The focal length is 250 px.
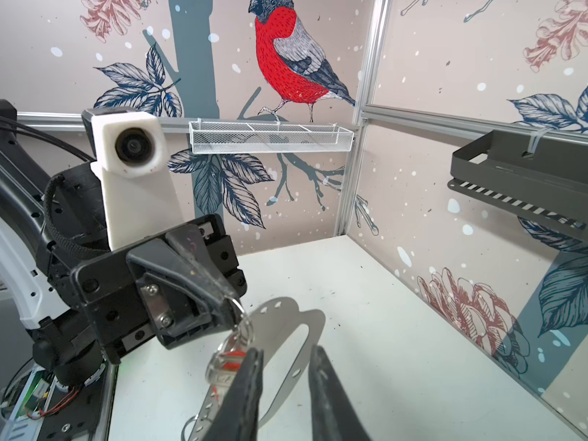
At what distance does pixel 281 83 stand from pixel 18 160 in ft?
1.915

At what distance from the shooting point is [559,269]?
18.54 inches

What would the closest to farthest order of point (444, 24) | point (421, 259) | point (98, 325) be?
point (98, 325) → point (444, 24) → point (421, 259)

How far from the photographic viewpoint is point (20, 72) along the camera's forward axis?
1.532 feet

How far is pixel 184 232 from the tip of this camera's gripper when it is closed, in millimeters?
106

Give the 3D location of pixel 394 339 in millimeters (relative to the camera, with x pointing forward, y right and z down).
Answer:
(564, 223, 248)

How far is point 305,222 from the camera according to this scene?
3.038ft

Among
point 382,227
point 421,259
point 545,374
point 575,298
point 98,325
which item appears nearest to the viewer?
point 98,325

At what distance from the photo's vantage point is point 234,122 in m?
0.646

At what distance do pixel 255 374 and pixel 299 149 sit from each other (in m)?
0.679

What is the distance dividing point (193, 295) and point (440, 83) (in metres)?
0.722

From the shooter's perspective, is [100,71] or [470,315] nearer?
[100,71]

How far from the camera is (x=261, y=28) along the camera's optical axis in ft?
2.019

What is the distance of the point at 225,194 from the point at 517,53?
0.727m

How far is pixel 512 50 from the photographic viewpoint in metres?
0.488

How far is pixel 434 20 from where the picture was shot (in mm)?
603

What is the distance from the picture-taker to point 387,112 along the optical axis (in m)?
0.710

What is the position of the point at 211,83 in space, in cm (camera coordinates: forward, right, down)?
(61.7, -20.9, -32.6)

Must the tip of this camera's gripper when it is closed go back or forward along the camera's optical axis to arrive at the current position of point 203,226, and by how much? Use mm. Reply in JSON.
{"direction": "forward", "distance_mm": 102}

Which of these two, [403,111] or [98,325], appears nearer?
[98,325]

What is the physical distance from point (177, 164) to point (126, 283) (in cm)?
58.2

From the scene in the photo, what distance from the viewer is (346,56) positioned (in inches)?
29.05

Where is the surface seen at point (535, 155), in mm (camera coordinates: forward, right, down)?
(436, 413, -105)

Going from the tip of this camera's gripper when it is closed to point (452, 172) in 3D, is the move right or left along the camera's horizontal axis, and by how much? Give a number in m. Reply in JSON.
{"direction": "right", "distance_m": 0.292}

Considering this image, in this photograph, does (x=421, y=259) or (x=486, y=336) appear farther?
(x=421, y=259)

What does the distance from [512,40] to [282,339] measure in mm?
673

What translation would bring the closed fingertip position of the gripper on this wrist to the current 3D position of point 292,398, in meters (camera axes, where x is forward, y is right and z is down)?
(0.343, 0.001, 0.242)
